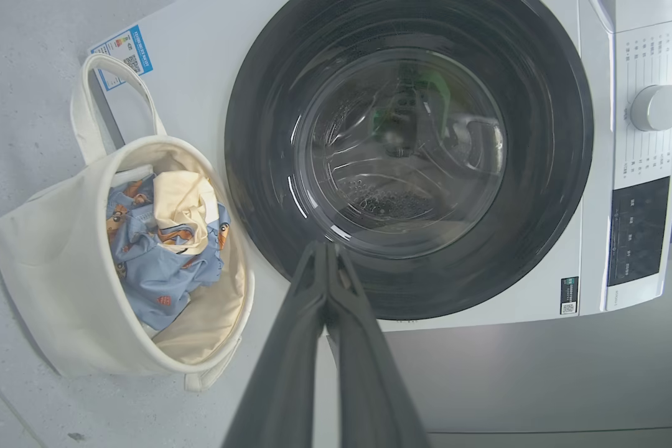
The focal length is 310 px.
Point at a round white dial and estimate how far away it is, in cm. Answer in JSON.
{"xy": [656, 107], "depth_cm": 39.8}
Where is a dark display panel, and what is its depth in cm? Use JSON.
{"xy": [637, 229], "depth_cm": 48.3}
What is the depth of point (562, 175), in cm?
39.1
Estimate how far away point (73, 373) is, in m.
0.384
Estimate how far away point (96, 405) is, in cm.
46.2
